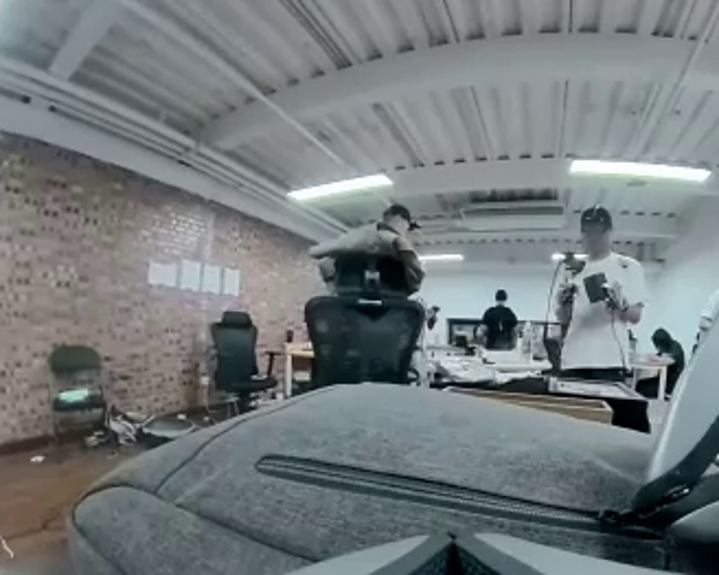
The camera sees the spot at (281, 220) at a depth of 4.7 m.
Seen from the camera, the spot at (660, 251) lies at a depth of 4.3 m.
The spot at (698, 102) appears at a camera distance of 1.8 m.
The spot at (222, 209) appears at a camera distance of 4.0 m.
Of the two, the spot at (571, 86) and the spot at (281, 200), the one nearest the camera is the spot at (571, 86).
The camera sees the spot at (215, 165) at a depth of 3.5 m.
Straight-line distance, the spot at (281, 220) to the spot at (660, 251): 6.1 m.
